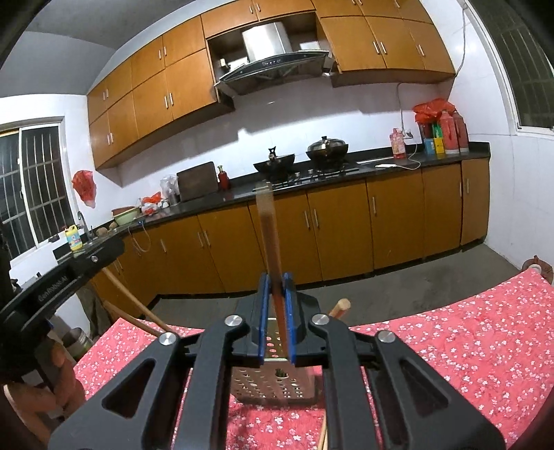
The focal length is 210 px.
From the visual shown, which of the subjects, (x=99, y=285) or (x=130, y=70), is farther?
(x=130, y=70)

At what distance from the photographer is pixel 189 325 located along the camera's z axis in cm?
136.0

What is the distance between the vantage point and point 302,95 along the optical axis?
1.580m

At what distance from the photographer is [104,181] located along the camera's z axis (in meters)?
1.805

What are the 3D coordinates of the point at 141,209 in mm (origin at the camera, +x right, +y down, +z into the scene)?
(-1416, -164, 1925)

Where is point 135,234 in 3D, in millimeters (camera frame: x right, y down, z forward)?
(-1206, 80, 1549)

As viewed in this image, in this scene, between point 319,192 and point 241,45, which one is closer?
point 319,192

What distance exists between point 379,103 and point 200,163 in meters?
1.741

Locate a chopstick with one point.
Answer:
(270, 236)

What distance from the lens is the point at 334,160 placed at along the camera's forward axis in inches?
55.80

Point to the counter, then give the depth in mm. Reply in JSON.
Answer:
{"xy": [311, 177], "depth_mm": 1352}

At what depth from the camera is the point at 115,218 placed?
1.835 meters

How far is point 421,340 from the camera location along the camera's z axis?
0.875 feet

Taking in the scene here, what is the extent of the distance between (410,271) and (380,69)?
1518 mm

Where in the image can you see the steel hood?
(267, 37)

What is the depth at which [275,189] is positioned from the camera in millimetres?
1299

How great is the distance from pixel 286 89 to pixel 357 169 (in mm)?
955

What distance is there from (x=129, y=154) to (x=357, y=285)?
8.165 feet

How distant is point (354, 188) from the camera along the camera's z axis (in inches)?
48.49

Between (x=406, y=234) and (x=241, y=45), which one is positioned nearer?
(x=406, y=234)
